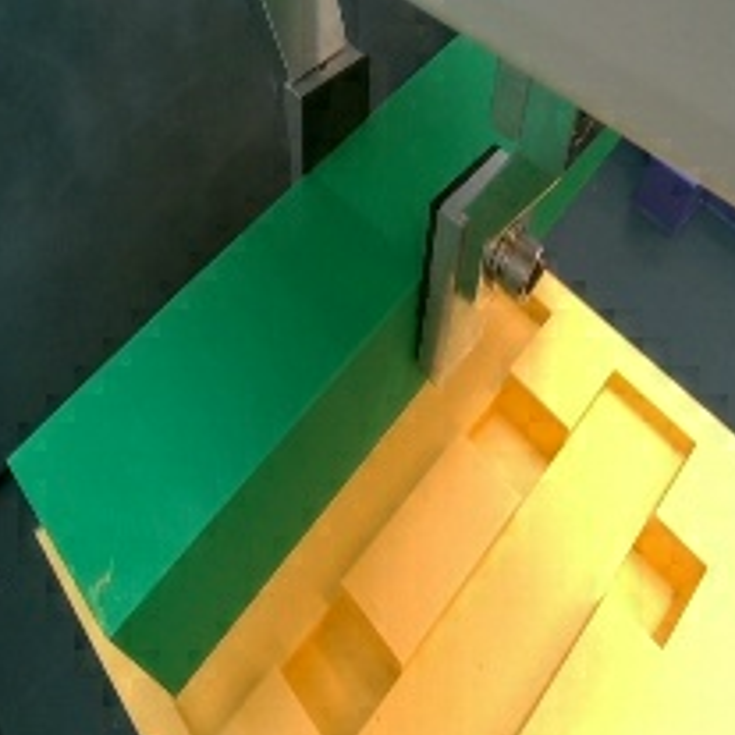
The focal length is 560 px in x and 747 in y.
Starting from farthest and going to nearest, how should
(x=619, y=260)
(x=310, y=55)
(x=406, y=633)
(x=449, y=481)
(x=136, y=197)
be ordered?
(x=619, y=260) → (x=136, y=197) → (x=449, y=481) → (x=406, y=633) → (x=310, y=55)

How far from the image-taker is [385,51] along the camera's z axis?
39.0 centimetres

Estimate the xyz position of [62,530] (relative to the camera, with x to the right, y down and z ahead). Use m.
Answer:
(-0.056, 0.023, 0.099)

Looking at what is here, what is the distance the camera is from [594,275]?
342 mm

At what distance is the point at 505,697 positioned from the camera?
0.202 m

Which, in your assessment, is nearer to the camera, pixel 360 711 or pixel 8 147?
pixel 360 711

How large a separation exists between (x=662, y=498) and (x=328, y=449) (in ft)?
0.540

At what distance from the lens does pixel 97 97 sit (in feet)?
0.972

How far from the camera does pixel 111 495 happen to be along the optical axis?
10.2 centimetres

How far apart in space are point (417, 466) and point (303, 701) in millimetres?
86

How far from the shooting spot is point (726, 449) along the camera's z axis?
0.233m

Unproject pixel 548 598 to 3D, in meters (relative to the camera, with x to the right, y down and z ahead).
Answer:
(0.071, 0.068, 0.217)

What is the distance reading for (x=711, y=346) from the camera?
0.319m

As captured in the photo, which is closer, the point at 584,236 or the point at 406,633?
the point at 406,633

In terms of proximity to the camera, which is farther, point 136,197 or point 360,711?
point 136,197

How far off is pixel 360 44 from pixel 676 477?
0.280 metres

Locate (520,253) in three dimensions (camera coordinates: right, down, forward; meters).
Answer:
(0.030, -0.017, 0.112)

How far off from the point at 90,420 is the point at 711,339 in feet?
1.080

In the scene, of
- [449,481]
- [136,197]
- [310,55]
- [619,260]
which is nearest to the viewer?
[310,55]

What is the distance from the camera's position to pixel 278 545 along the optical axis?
0.129 metres

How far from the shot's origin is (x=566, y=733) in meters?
0.189

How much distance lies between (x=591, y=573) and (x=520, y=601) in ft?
0.100

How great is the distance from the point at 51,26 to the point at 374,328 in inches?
10.29
